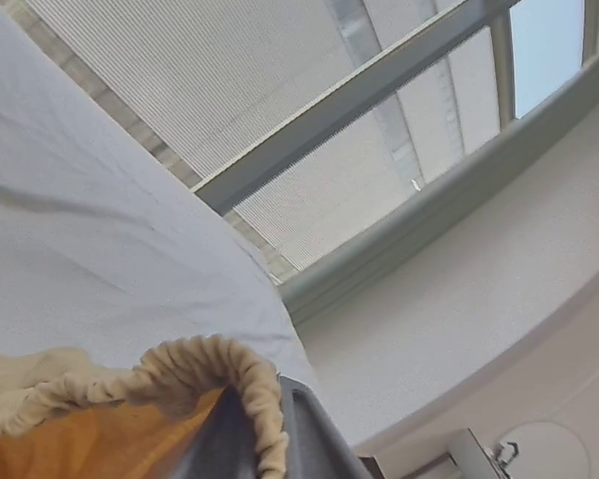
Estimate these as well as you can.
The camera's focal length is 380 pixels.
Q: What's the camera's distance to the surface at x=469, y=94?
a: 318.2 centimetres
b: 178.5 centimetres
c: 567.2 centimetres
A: b
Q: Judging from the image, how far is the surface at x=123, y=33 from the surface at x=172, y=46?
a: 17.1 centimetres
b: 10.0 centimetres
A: a
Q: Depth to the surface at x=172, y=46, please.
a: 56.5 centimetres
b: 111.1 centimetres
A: b
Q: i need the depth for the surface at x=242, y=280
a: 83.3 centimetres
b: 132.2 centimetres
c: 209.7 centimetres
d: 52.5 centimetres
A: b
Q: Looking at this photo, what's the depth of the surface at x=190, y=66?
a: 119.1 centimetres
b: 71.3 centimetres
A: a
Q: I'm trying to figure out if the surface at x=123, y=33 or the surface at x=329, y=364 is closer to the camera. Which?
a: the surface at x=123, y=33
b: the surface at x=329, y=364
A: a
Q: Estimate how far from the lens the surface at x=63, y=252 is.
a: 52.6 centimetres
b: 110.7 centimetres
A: a
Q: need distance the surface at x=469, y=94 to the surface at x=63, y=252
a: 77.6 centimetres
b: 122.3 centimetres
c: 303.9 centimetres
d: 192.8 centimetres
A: d
